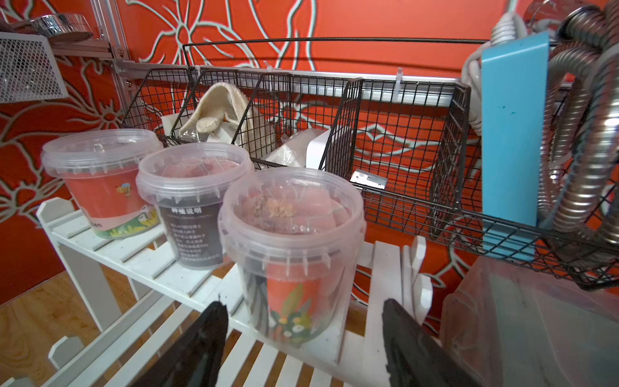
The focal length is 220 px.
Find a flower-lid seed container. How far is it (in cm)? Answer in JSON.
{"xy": [95, 159], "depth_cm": 14.8}
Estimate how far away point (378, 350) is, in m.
0.110
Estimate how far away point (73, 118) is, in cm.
50.1
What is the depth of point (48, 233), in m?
0.190
